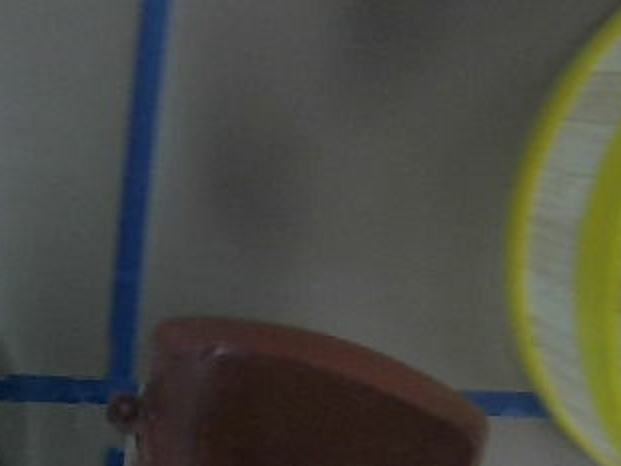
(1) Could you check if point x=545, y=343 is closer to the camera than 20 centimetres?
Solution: nope
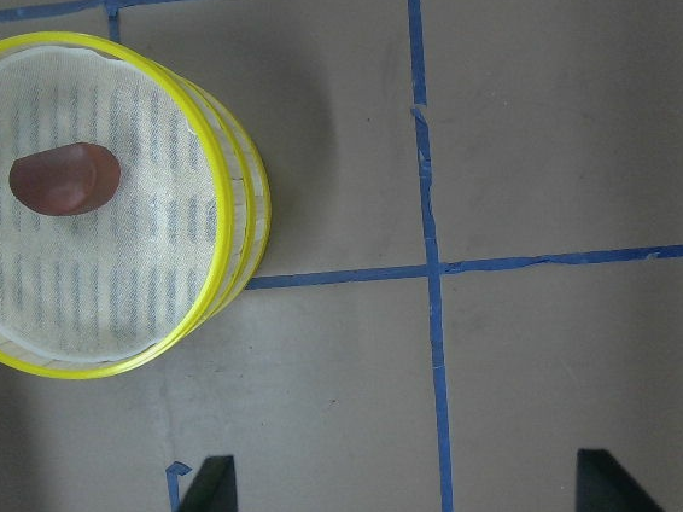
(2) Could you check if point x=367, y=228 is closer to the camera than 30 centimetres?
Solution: nope
